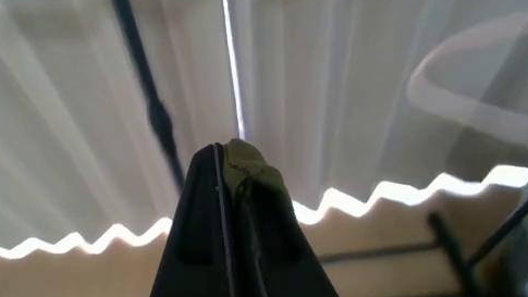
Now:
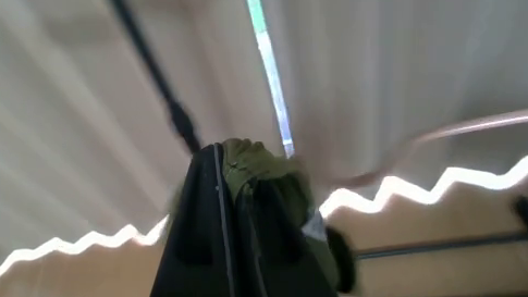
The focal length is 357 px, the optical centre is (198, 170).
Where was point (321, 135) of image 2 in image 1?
[274, 147]
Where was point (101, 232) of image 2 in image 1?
[43, 239]
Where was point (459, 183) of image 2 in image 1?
[383, 199]
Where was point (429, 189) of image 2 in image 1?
[364, 201]
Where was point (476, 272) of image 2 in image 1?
[400, 277]
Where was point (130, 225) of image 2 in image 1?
[75, 233]
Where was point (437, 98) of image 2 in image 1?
[374, 120]
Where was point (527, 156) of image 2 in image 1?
[442, 173]
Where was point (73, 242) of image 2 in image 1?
[9, 249]
